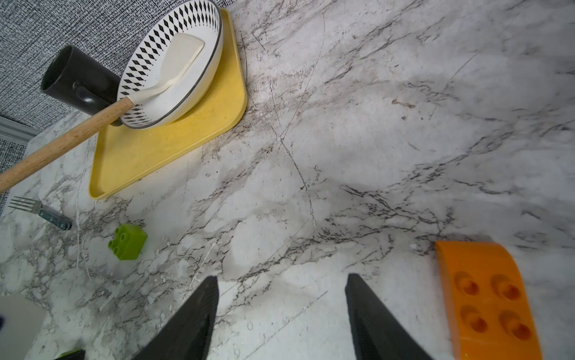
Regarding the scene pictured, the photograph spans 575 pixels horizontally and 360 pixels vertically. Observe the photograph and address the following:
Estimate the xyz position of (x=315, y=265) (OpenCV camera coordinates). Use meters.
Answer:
(0.030, 0.071, 0.169)

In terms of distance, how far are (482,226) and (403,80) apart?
0.126 m

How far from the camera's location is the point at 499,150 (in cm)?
14.1

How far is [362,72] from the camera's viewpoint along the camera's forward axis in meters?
0.204

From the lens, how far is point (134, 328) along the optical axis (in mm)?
229

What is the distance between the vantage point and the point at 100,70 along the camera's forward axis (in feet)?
1.077

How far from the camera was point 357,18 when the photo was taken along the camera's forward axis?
227mm

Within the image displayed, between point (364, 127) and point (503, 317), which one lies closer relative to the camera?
point (503, 317)

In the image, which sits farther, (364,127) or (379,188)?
(364,127)

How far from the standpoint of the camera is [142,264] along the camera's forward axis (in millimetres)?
254

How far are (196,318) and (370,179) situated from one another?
152 millimetres

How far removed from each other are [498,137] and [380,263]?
0.119 m

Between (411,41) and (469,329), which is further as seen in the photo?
(411,41)

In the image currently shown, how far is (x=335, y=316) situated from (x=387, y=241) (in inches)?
2.60

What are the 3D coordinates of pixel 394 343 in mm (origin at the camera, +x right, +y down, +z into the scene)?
(34, 47, 60)

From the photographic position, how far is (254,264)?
192mm

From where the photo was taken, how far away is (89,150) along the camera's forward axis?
0.413m
